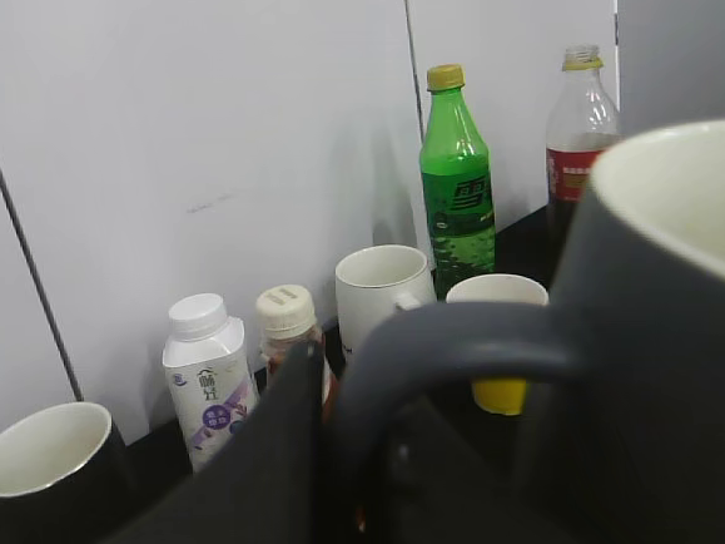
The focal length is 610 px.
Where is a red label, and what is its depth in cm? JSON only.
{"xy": [569, 167], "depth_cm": 61.1}
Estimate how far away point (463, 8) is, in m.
0.66
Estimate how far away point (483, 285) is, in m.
0.49
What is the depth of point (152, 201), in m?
0.49
